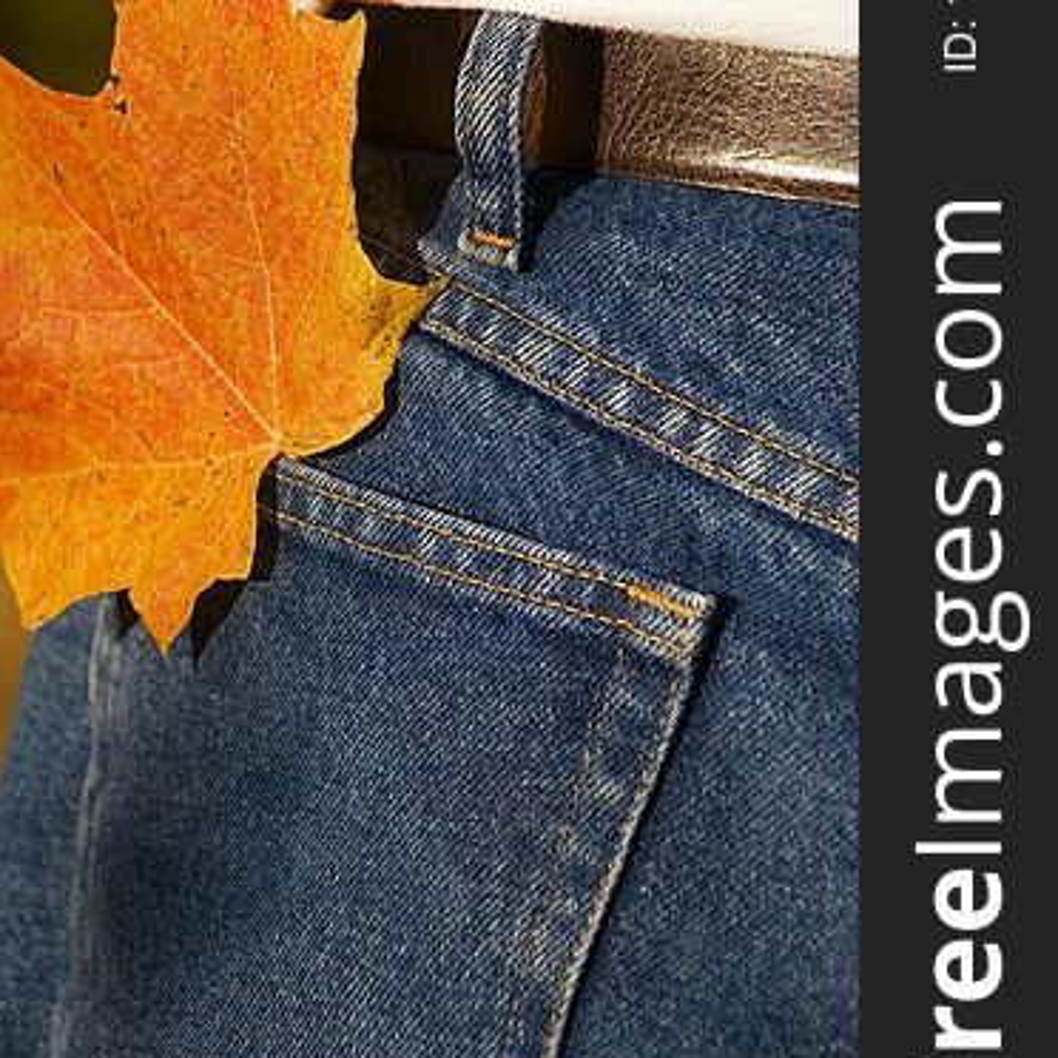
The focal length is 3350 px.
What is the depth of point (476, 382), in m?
0.612
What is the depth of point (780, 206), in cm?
59.4
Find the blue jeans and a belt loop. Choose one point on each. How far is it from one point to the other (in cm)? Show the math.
Blue jeans: pixel (465, 902), depth ≈ 60.1 cm
Belt loop: pixel (496, 135), depth ≈ 60.5 cm
Offset across the image ≈ 13.8 cm
Depth offset = 60.5 - 60.1 = 0.4 cm
Straight-line distance = √(offset across the image² + depth offset²) = √(13.8² + 0.4²) = 13.8 cm
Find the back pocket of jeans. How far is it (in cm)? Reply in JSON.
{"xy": [348, 934], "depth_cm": 61.5}
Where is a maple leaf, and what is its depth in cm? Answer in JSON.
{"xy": [143, 263], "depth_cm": 64.4}
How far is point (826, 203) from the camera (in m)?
0.589
